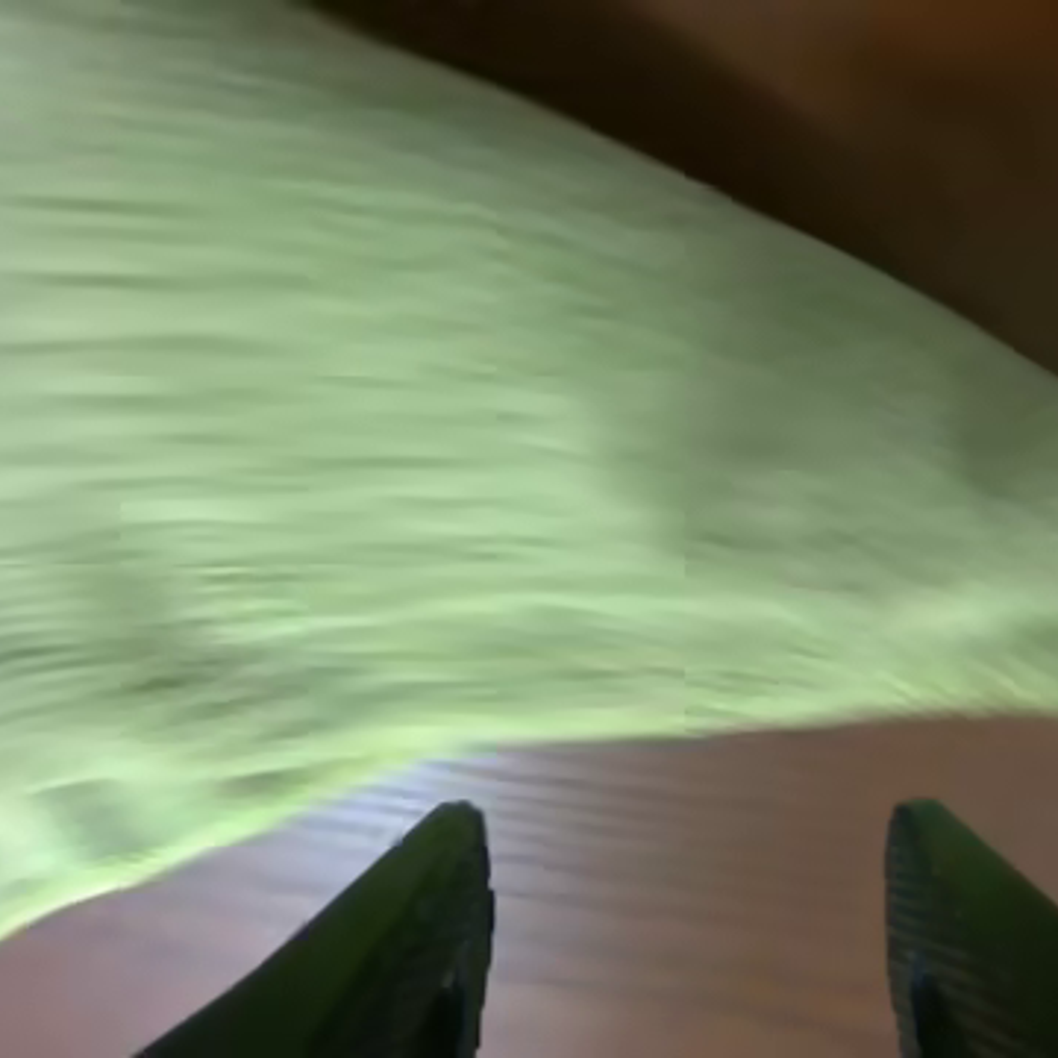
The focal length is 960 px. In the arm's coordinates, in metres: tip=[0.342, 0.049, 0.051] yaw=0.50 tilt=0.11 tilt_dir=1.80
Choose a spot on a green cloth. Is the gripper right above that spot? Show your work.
Green cloth: pixel (336, 445)
Going straight down, the gripper lands at: (666, 612)
Error right in the image ≈ -0.050 m
Error up in the image ≈ 0.029 m
Image right, in the arm's axes = (cos(yaw), sin(yaw)) = (cos(0.50), sin(0.50)) = (0.878, 0.479)
Image up, in the arm's axes = (-sin(yaw), cos(yaw)) = (-0.479, 0.878)
Move = error right × image right + error up × image up = -0.050 × (0.878, 0.479) + 0.029 × (-0.479, 0.878) = (-0.058, 0.002) m
New position = tip + move = (0.342, 0.049) + (-0.058, 0.002) = (0.284, 0.051) m
Length of the move = √((-0.058)² + 0.002²) = 0.058 m
Lined up (within 0.02 m)? 0.058 ≥ 0.02, so no
